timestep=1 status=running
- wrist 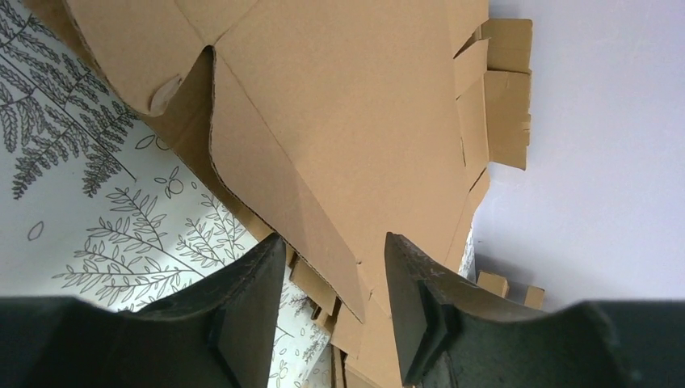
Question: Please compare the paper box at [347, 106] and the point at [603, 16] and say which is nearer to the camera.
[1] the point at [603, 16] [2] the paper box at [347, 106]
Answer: 2

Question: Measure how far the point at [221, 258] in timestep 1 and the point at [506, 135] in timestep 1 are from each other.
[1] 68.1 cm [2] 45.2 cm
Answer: 2

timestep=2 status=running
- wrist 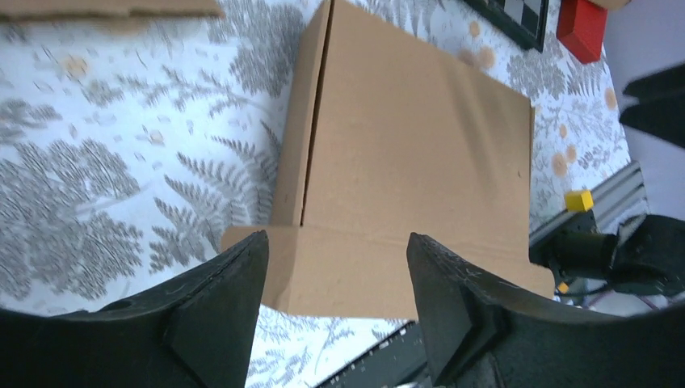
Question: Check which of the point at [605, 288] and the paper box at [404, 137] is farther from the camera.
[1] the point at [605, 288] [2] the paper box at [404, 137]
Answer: 1

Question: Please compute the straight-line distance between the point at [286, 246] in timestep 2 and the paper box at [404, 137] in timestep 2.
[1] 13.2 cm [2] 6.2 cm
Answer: 1

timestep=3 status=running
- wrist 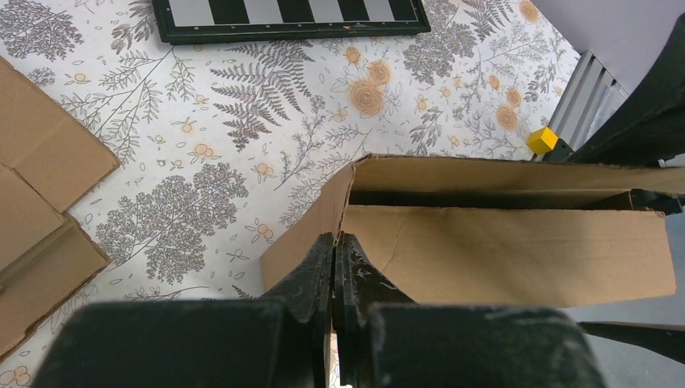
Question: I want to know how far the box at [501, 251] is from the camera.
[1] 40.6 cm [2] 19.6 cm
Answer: 2

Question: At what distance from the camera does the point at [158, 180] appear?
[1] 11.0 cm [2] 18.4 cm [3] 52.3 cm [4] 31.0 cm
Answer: 4

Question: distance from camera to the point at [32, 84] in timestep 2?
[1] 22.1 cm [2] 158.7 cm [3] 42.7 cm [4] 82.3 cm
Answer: 1

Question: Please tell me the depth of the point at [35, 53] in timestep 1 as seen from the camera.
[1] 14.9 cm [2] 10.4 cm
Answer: 2

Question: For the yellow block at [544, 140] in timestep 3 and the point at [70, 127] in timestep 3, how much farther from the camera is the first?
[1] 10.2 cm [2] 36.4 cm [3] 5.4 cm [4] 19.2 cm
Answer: 4

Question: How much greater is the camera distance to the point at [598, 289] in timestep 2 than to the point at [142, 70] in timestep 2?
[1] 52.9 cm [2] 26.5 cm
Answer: 2

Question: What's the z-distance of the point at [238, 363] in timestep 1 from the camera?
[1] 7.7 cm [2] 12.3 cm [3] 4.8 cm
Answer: 1

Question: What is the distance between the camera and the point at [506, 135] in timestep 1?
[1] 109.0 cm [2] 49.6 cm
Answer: 2

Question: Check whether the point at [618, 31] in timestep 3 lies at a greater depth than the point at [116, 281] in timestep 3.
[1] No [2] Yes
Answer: 2

